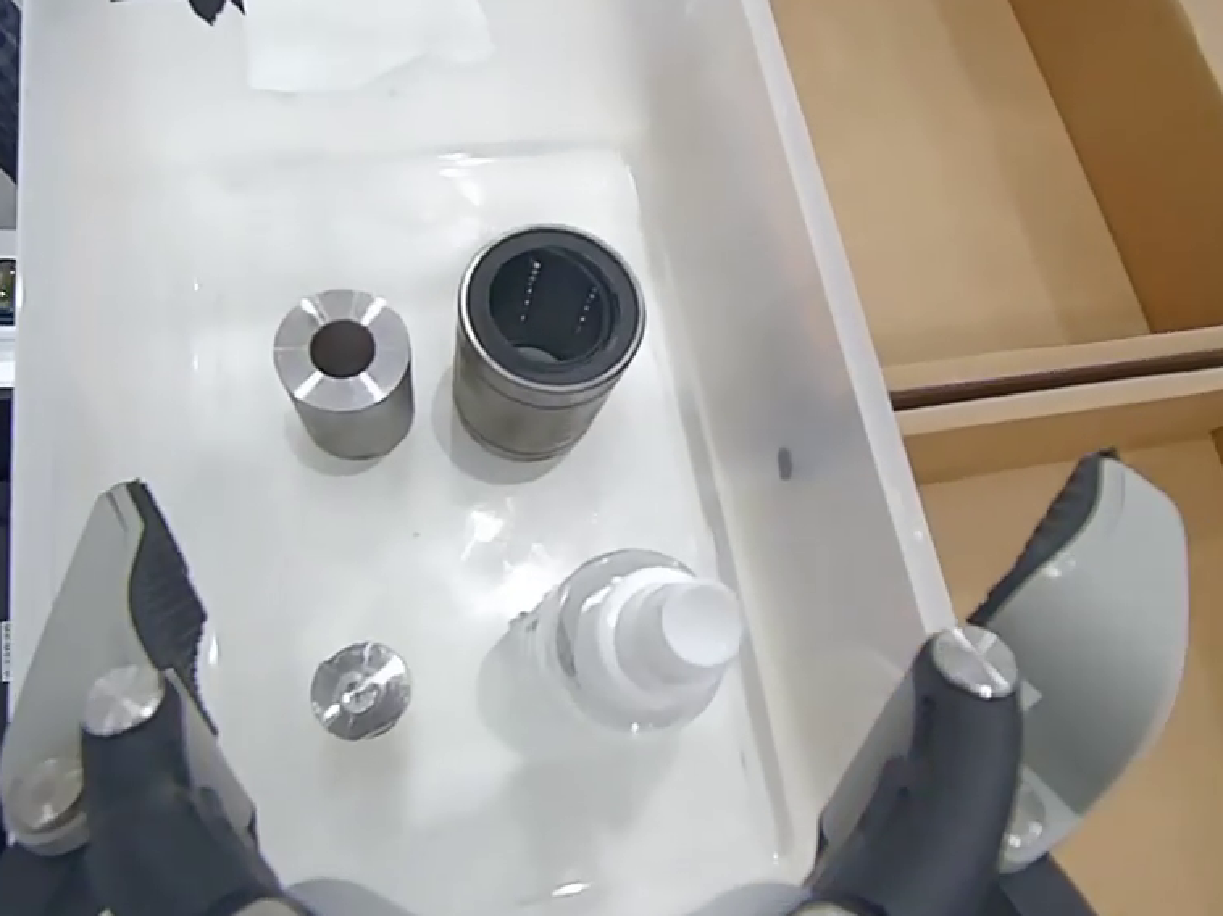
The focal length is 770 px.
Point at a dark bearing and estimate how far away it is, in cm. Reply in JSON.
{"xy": [546, 320], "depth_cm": 24.4}
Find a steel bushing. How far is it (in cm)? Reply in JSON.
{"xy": [344, 374], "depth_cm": 23.0}
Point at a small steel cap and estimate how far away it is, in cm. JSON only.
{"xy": [358, 689], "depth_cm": 20.1}
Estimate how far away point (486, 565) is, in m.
0.259
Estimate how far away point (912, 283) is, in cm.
31.4
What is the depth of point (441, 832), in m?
0.234
